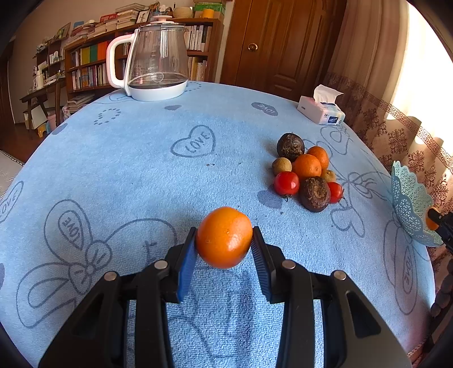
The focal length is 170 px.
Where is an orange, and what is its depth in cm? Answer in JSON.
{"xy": [224, 233], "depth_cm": 9.7}
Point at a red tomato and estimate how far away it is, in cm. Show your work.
Location: (285, 183)
Endpoints: (286, 171), (286, 196)
Size in the image = 196 - 171 = 25 px
True size ~ 2.7 cm
Depth = focal length * true size / size in the image = 170 * 2.7 / 25 = 18.4 cm
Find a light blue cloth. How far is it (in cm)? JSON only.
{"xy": [117, 187], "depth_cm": 15.9}
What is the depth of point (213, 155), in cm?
22.1
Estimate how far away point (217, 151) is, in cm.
22.9
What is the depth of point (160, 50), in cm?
27.1
